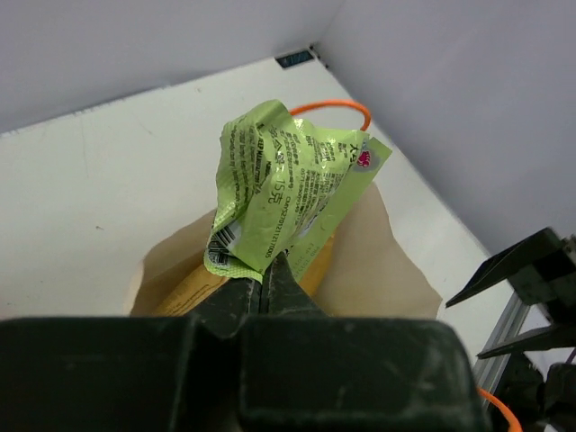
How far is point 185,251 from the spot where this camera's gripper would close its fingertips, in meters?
0.105

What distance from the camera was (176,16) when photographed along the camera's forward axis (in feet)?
1.620

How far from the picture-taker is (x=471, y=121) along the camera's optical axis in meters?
0.695

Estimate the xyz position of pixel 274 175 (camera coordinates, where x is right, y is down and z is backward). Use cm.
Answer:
(-0.2, -1.3, -10.7)

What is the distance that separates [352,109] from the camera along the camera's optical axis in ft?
2.539

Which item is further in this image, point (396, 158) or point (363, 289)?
point (396, 158)

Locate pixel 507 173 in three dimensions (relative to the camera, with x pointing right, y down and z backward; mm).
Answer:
(450, -92, -696)

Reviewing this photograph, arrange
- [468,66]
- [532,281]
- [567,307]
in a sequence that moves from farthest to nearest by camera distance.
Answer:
[468,66] → [532,281] → [567,307]

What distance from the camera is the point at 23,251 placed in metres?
0.413

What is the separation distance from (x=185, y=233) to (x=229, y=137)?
0.128 m

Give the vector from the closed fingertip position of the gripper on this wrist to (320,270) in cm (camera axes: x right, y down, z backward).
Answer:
(4.5, 3.4, -20.0)

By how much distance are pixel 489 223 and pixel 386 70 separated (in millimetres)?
402

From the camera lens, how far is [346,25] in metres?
0.772

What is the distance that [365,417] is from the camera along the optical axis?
29 mm

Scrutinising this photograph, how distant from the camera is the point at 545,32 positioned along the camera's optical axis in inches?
22.03

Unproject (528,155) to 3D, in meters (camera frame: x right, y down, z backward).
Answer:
(0.465, -0.121, -0.656)

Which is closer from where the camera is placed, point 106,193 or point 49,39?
point 49,39

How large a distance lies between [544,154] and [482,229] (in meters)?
0.204

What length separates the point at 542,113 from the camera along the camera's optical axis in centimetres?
61.2

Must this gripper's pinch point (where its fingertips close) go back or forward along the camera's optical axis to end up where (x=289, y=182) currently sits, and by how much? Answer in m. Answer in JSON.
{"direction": "back", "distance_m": 0.039}

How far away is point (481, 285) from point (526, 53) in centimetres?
47.0

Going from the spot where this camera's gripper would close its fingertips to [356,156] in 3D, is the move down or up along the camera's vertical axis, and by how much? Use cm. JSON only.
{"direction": "up", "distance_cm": 4.2}

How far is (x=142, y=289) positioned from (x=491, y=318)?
2.264ft

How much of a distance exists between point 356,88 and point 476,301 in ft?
1.731

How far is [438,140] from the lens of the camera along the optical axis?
0.757 meters

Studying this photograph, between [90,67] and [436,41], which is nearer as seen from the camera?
[90,67]

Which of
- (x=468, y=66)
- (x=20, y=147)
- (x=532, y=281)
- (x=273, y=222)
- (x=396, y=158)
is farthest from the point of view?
(x=396, y=158)
